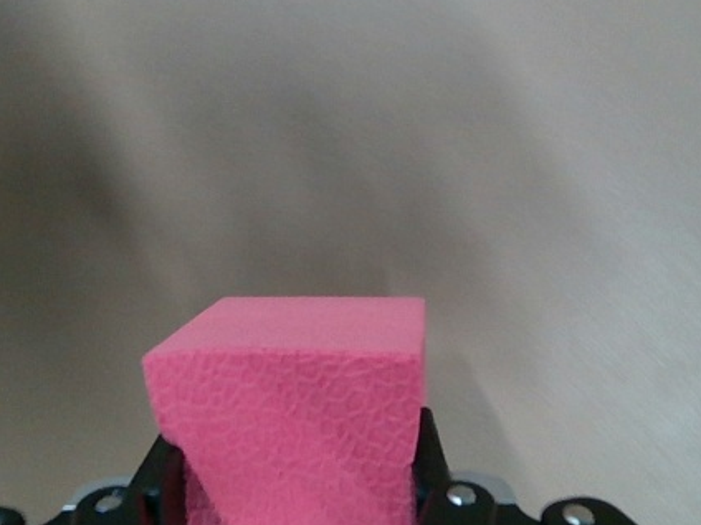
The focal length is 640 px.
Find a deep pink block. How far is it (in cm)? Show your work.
Pixel: (286, 397)
Edge pixels: (182, 448), (414, 448)
Span in the image = 414 - 182 = 232 px
Actual span ≈ 5.0 cm
Depth = focal length × actual span / span in the image = 640 × 5.0 / 232 = 13.8 cm
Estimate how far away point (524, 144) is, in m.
0.220
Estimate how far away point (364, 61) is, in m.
0.234
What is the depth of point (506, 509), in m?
0.117
